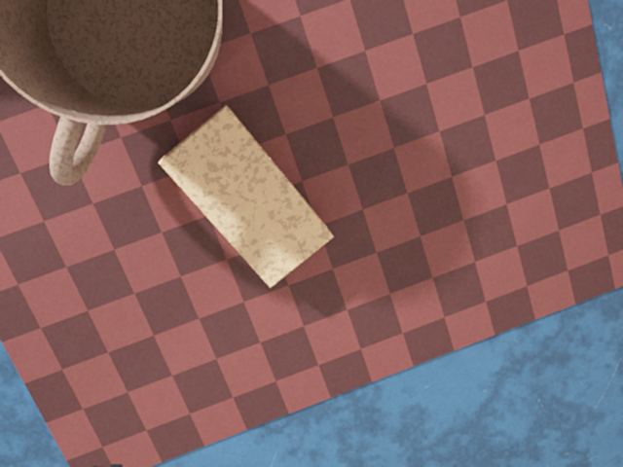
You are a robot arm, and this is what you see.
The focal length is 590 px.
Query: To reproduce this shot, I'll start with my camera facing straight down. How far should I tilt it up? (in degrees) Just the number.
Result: 16
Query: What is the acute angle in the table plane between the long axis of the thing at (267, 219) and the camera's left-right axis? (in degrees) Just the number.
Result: 52
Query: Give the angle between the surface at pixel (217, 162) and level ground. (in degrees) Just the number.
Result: 0
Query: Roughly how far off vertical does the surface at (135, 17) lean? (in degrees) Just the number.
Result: 90
